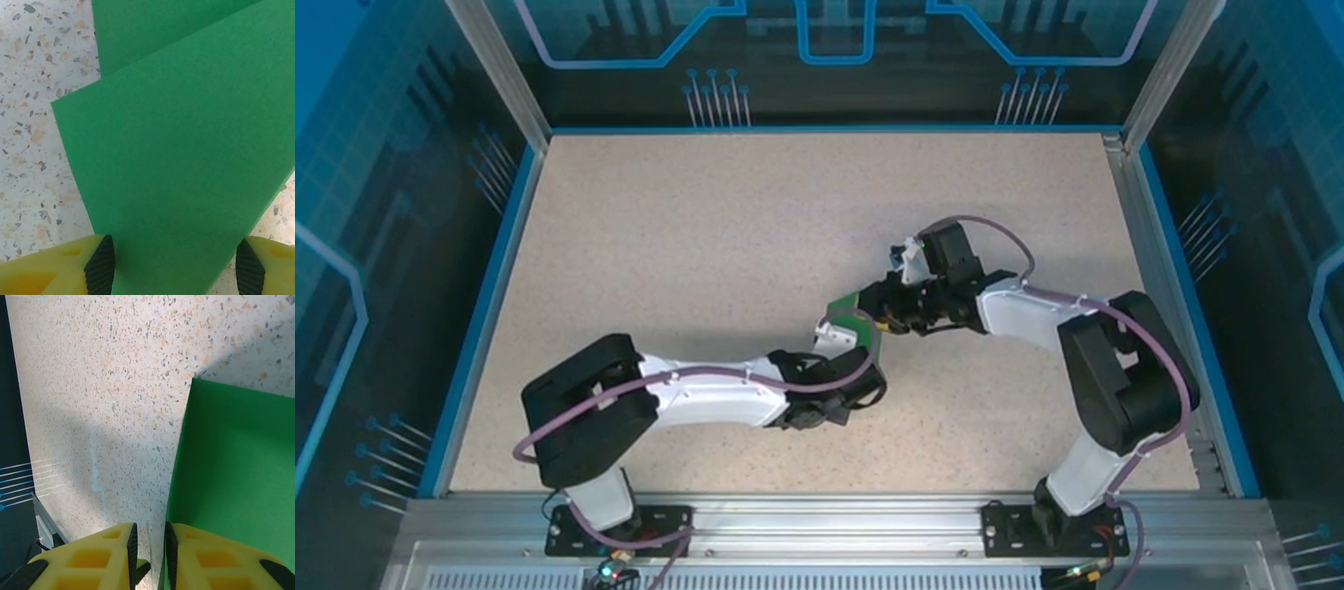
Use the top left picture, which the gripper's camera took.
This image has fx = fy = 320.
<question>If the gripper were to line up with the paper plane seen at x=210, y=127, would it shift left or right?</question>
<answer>right</answer>
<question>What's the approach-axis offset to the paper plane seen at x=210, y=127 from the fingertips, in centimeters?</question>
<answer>2</answer>
